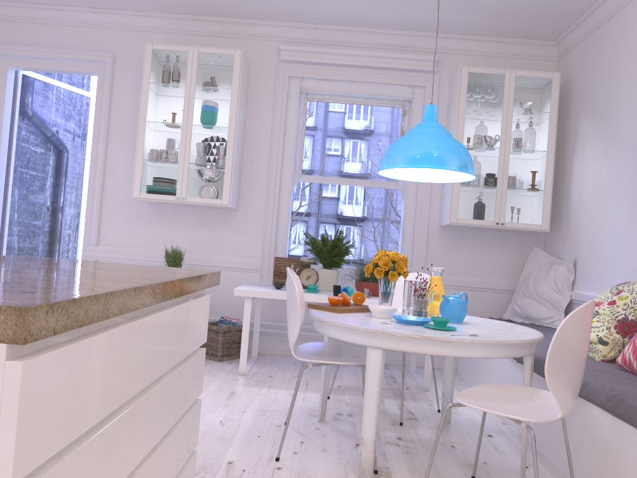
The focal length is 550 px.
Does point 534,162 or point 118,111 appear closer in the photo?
point 534,162

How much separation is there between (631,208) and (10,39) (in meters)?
5.27

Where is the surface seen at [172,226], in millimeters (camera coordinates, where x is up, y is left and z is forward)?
(114, 1313, 4944)

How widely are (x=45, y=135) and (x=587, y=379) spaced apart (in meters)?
5.30

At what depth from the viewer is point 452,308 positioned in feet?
8.98

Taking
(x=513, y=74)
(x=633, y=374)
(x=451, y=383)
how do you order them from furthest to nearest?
(x=513, y=74) > (x=451, y=383) > (x=633, y=374)

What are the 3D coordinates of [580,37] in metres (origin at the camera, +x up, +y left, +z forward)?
(1.62, -2.11, 4.45)

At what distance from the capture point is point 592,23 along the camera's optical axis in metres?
4.26

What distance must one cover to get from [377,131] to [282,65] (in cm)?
104

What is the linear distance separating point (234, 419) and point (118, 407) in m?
2.02

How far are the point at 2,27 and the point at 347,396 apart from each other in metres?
4.48

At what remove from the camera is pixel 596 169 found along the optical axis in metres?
4.02

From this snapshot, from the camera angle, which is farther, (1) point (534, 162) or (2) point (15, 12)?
(2) point (15, 12)

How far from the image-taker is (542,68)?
4914 mm

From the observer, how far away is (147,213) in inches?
195

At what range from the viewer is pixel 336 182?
5.06 metres

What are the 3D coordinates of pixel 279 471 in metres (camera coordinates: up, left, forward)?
(-0.97, 0.16, 2.31)

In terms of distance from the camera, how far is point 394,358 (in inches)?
191

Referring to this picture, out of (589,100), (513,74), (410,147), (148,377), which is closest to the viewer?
(148,377)

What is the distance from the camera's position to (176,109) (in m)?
4.57

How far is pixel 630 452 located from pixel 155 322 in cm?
181

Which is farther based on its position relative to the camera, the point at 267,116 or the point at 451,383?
the point at 267,116

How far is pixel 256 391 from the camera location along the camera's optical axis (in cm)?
356
